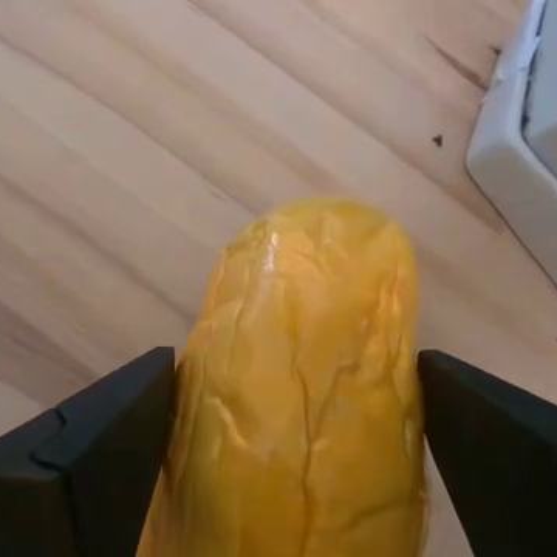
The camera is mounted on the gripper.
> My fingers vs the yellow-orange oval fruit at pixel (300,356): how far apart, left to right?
Left 0.2 centimetres
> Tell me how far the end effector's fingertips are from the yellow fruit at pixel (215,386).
Around 2.4 centimetres
